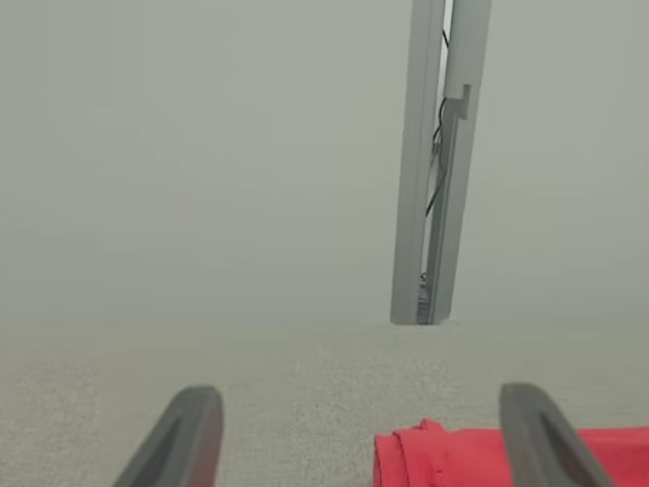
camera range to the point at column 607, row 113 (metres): 0.73
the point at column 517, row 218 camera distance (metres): 0.77
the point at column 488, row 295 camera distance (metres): 0.80
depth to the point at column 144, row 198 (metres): 0.73
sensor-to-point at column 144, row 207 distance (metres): 0.73
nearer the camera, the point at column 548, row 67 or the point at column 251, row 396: point at column 251, row 396
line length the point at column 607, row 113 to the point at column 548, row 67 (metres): 0.08
